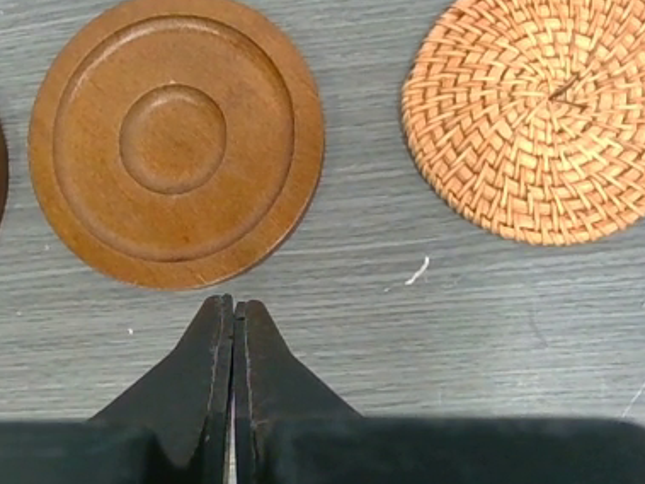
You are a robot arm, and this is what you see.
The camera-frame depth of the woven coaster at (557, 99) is 9.3 inches.
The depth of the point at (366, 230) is 9.5 inches.
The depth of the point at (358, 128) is 9.6 inches.
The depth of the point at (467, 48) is 9.4 inches.
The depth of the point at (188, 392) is 3.5 inches.
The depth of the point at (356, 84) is 9.6 inches.
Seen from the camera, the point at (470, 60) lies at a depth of 9.4 inches.
